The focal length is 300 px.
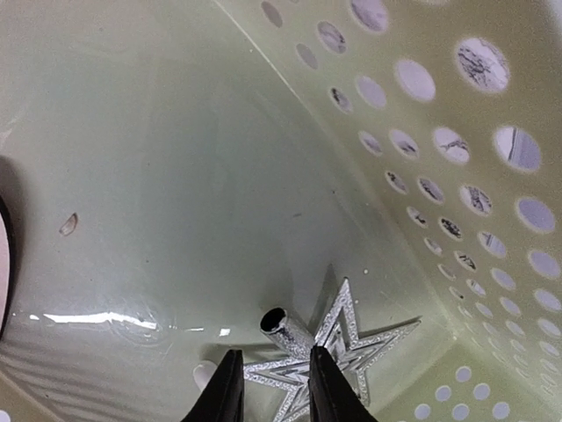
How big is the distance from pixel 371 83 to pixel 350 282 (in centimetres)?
8.0

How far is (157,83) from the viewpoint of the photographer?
85 mm

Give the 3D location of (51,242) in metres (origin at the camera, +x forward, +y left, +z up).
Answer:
(0.087, 0.079, -0.012)

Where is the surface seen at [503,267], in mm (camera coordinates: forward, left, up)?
(63, -60, -15)

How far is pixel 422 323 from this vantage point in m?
0.131

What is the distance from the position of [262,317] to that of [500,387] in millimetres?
124

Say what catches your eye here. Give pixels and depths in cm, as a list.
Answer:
- perforated basket wall (439,132): 5.3 cm
- silver glitter star topper (351,352): 12.2 cm

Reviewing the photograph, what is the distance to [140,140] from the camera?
0.088 meters

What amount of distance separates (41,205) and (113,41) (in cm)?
6.0

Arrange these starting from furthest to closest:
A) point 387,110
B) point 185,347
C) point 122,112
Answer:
point 185,347 > point 122,112 > point 387,110

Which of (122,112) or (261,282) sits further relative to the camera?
(261,282)

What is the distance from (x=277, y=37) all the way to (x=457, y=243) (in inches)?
3.15

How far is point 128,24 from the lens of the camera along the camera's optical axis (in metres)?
0.078

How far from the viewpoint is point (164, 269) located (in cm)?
9.8

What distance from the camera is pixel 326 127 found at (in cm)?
9.8

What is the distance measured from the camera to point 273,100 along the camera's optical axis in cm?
9.4

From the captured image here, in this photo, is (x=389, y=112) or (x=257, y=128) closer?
(x=389, y=112)

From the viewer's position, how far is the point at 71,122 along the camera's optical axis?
3.19 inches
